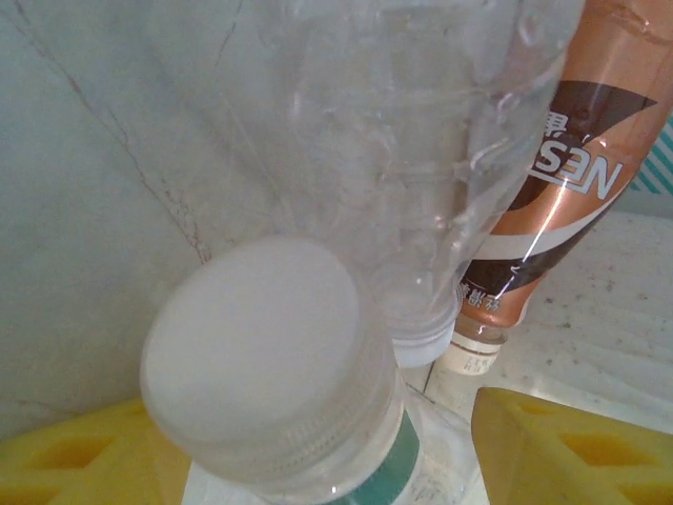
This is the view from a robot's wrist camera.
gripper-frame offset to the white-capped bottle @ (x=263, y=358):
Left 1.0 centimetres, up 3.5 centimetres and back 2.4 centimetres
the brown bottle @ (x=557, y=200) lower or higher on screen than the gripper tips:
Higher
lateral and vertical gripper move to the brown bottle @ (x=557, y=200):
Right 7.6 centimetres and up 2.8 centimetres
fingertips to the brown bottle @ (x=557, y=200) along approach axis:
6.4 centimetres
